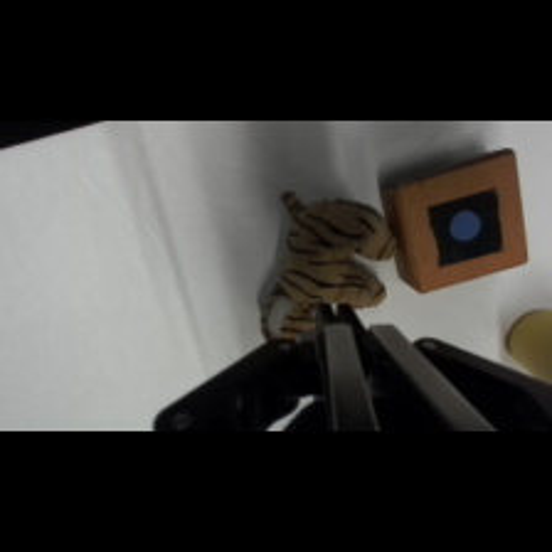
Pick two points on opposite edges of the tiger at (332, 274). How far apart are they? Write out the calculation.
Physical span ≈ 9.1 cm
Opposite edges: (278, 264), (382, 284)
Span in the image = sqrt((382 - 278)^2 + (284 - 264)^2) = 106 px
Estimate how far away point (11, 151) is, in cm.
25.4
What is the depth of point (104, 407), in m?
0.312
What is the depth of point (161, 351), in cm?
29.6
